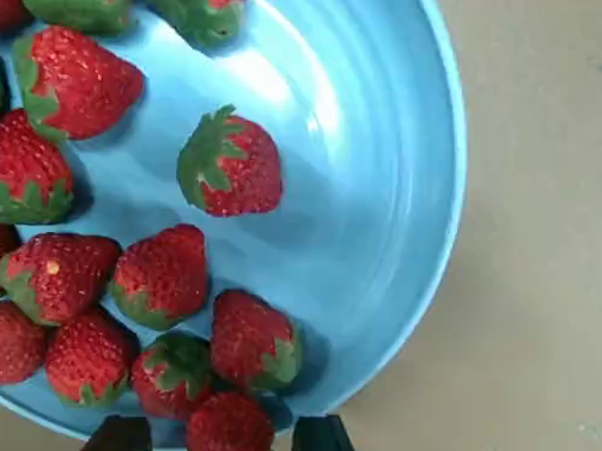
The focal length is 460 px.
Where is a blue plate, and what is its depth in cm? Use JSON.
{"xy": [348, 78], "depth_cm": 14.5}
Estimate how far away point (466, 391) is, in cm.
19.2
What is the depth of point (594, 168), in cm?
15.6
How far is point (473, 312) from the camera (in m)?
0.179
